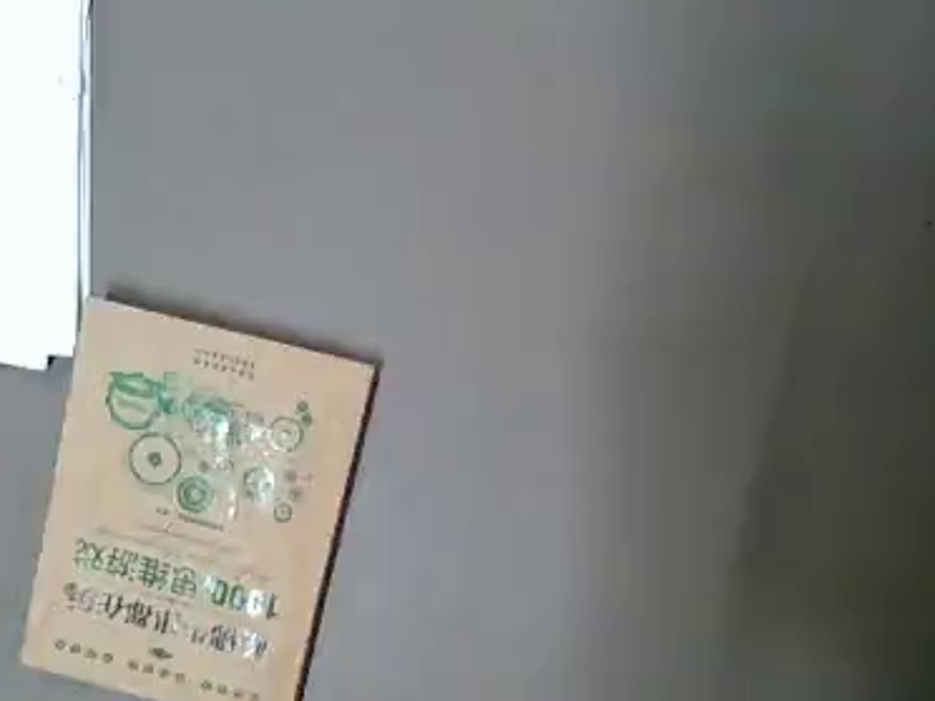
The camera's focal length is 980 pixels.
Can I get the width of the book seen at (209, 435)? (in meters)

Around 0.173 m.

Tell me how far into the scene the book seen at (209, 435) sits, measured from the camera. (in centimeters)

Around 57.0 cm.

